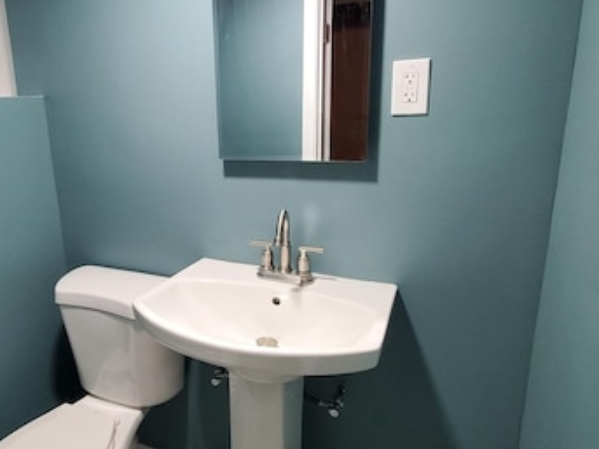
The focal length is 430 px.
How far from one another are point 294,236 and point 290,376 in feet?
1.40

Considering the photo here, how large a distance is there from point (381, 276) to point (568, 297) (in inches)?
15.8

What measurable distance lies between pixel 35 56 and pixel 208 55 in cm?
66

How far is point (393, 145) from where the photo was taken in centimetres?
108

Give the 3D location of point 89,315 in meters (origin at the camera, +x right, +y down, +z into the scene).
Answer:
(-0.67, 0.28, 1.28)

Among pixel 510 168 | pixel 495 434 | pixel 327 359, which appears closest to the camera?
pixel 327 359

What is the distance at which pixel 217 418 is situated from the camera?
58.3 inches

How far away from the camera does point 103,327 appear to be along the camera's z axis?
1.28 meters

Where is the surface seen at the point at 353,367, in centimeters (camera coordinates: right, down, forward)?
(9, 27, 85)

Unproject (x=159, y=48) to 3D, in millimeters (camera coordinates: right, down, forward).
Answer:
(-417, -520, 1168)

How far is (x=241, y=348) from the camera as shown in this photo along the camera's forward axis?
0.82 m

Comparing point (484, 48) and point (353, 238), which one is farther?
point (353, 238)

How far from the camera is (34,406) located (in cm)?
146

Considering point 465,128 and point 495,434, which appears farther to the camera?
point 495,434

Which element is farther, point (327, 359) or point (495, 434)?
point (495, 434)

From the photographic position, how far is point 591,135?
0.84 metres

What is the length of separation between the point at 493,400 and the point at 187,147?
105 cm

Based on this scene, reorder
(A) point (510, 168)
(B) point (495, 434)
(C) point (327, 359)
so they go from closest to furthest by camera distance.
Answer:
(C) point (327, 359)
(A) point (510, 168)
(B) point (495, 434)

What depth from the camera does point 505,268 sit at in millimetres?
1083

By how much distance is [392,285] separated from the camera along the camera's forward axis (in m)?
1.16

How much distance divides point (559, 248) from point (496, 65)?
16.0 inches

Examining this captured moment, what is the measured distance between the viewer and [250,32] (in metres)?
1.09

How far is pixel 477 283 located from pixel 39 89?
57.6 inches
